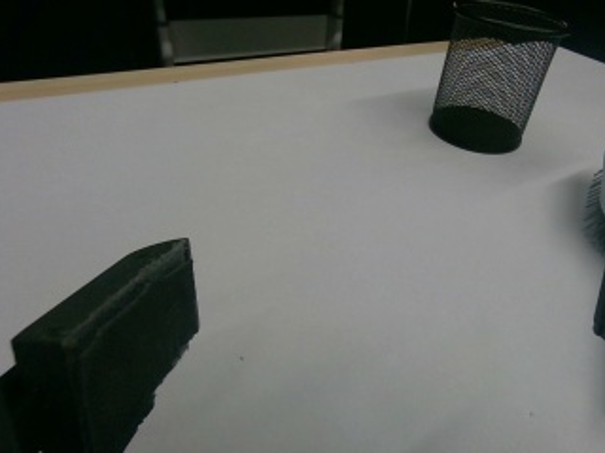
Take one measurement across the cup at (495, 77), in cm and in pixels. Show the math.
Real size ≈ 7.4 cm
Edges: (445, 66), (539, 87)
Size in pixels = sqrt((539 - 445)^2 + (87 - 66)^2) = 96 px
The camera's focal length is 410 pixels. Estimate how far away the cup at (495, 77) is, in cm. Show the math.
Distance from the camera = focal length * real size / size in pixels = 410 * 7.4 / 96 = 31.6 cm
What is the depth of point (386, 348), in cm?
18.5
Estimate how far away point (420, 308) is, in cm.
20.6
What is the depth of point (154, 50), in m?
1.485
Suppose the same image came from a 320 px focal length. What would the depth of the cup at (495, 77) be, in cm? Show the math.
Distance from the camera = focal length * real size / size in pixels = 320 * 7.4 / 96 = 24.7 cm
